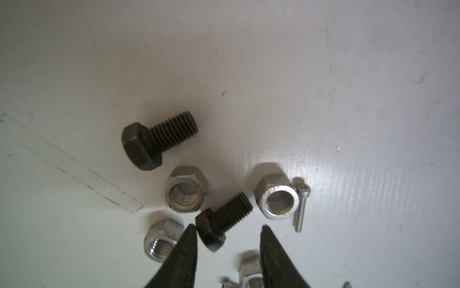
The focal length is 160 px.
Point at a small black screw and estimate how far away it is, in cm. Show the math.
Pixel: (224, 219)
Edges: (201, 238), (248, 199)
Size in the image = sqrt((248 - 201)^2 + (238 - 199)^2) = 61 px
Physical size ≈ 3.4 cm
Distance = focal length * physical size / size in the image = 160 * 3.4 / 61 = 8.9 cm
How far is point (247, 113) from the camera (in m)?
0.09
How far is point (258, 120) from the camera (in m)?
0.09
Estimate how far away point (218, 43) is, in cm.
8.0
